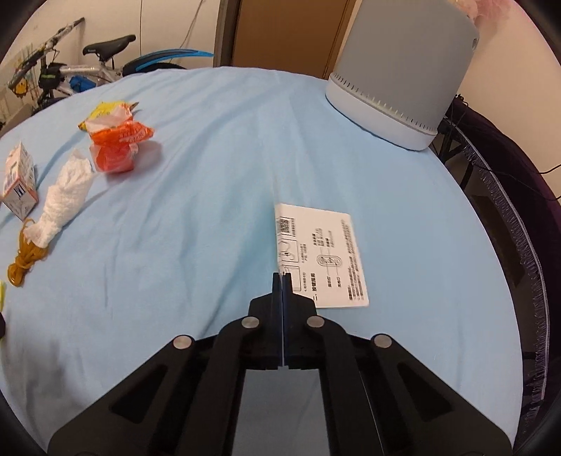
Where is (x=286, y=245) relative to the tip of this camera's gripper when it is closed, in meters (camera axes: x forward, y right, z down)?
(0.033, 0.004, -0.021)

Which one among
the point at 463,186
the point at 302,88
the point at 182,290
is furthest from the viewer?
the point at 463,186

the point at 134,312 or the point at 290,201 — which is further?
the point at 290,201

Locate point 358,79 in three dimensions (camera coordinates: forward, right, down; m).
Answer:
(0.270, 0.125, -0.231)

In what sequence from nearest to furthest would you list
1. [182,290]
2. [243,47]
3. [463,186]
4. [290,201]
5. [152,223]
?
1. [182,290]
2. [152,223]
3. [290,201]
4. [463,186]
5. [243,47]

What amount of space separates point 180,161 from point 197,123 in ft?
0.256

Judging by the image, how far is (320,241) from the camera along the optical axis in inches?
6.70

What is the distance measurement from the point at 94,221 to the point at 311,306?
185mm

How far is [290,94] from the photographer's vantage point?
0.337 m

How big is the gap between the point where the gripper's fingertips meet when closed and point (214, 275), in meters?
0.047

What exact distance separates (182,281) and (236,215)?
6.7 cm

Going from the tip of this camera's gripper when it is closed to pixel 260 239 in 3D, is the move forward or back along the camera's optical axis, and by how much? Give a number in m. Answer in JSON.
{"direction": "forward", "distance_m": 0.034}

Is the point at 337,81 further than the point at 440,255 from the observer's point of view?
Yes

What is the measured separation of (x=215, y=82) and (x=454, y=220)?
1.517 feet

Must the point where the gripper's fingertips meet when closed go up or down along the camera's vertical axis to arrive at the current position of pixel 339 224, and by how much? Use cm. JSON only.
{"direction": "up", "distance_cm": 3.7}

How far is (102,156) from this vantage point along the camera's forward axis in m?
0.136

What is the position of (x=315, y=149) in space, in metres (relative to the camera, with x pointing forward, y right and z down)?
(0.244, 0.042, -0.090)

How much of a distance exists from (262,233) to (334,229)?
0.204 feet

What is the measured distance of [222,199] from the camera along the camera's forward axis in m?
0.177

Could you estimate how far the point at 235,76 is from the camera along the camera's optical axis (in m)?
0.361

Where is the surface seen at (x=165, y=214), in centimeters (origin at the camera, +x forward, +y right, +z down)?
(15.7, -9.2, -0.9)

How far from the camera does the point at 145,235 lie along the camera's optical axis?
14.4 centimetres

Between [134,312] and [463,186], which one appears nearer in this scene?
[134,312]

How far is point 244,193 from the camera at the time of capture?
18.5 centimetres

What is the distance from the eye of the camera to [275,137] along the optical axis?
9.55 inches

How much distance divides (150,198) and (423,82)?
378 millimetres

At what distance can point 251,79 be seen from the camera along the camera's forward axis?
14.19 inches
